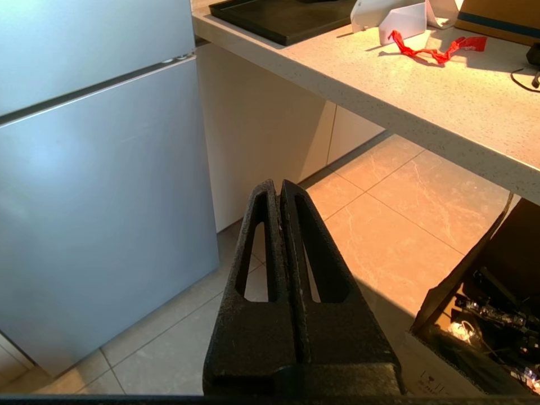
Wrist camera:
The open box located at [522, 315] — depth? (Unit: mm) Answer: I'd estimate 1098mm.
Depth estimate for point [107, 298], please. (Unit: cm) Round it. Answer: I'd say 96cm.
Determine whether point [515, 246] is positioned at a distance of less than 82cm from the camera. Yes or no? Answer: no
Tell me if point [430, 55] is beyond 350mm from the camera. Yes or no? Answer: yes
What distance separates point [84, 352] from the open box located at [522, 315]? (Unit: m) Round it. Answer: Close to 1.29m.
